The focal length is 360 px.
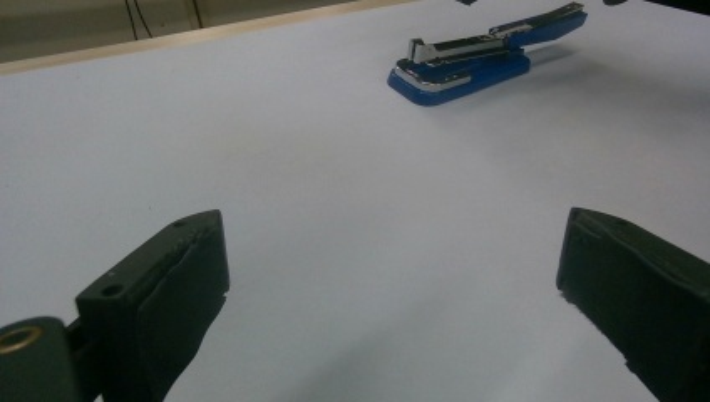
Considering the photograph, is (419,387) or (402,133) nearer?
(419,387)

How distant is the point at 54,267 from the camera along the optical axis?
0.173m

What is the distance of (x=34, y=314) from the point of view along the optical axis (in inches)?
6.12

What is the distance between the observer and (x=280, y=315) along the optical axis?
0.522 ft

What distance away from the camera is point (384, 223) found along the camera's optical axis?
199mm

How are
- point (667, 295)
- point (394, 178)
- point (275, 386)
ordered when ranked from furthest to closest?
point (394, 178) → point (275, 386) → point (667, 295)

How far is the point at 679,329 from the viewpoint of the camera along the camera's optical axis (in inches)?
2.45

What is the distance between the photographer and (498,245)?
0.190 metres

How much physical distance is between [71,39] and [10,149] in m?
1.163

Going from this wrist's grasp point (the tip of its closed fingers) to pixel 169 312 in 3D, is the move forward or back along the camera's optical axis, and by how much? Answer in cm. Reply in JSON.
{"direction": "back", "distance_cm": 4.7}

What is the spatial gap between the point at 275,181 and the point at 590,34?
1.340 ft

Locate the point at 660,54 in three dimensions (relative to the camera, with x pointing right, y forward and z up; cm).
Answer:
(31.7, 37.5, 15.3)

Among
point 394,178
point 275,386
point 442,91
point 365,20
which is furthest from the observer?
point 365,20

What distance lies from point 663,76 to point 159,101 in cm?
45.0

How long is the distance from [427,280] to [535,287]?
0.051 meters

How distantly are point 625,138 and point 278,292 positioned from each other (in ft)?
0.880

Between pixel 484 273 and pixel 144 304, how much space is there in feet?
0.505

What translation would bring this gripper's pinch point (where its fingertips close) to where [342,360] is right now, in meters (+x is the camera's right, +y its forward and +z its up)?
(-0.015, 0.032, -0.057)

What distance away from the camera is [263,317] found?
6.22 inches

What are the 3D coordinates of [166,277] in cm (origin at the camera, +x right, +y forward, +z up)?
(-3.4, 6.6, -1.4)

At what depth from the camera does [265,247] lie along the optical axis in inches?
7.30

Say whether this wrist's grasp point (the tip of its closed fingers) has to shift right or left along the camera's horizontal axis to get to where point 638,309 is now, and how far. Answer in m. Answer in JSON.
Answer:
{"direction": "right", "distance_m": 0.045}

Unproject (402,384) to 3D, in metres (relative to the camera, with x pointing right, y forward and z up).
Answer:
(0.018, 0.140, -0.071)

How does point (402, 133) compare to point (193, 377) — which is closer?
point (193, 377)

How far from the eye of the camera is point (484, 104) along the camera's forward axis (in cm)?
29.3

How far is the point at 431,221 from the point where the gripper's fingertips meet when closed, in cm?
9.3
